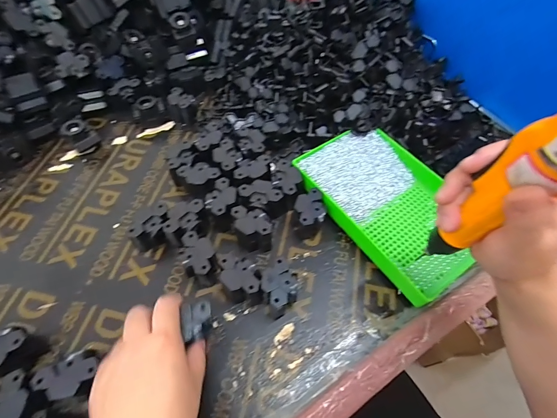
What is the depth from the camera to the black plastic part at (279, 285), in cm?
35.5
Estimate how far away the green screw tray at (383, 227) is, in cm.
41.8
